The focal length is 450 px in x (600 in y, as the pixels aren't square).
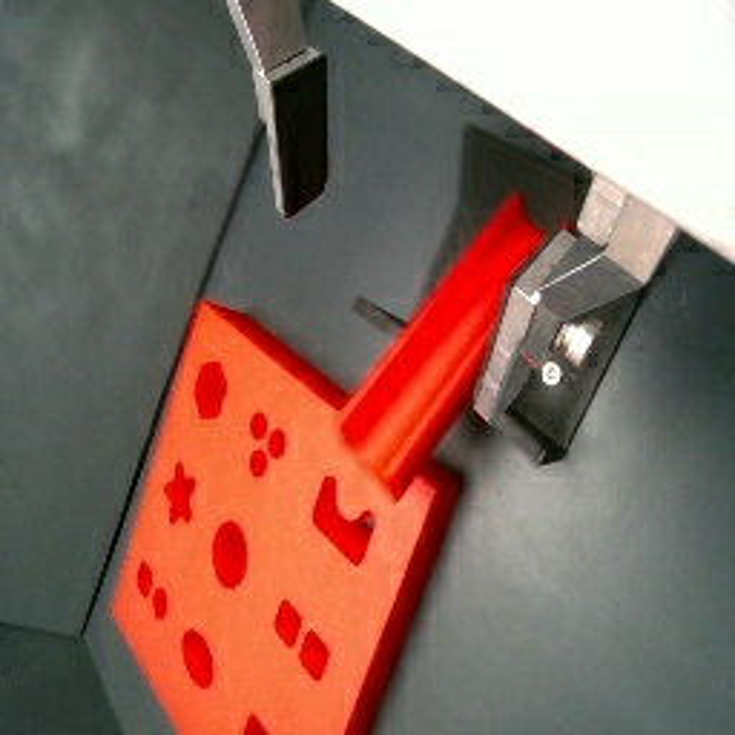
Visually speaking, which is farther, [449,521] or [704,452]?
[449,521]

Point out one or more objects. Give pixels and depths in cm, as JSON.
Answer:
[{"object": "bar", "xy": [437, 351], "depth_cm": 23.7}]

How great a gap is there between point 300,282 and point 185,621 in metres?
0.223

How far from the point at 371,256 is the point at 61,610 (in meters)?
0.449

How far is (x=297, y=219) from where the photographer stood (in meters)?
0.387

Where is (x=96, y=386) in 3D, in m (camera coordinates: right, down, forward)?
(-0.258, 0.011, 0.439)

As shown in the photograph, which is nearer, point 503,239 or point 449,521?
point 503,239

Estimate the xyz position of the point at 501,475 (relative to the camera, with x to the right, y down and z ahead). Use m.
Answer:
(0.090, 0.049, 0.283)

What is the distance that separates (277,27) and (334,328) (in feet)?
0.780

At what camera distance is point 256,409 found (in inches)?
12.87

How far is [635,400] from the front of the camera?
0.248 meters

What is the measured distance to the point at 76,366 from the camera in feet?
1.411

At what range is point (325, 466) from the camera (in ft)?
0.958

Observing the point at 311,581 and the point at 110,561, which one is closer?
the point at 311,581

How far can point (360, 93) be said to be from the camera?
363 millimetres

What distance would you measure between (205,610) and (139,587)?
8.5 cm

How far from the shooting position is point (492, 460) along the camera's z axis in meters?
0.287

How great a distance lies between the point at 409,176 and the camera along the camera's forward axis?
0.334m
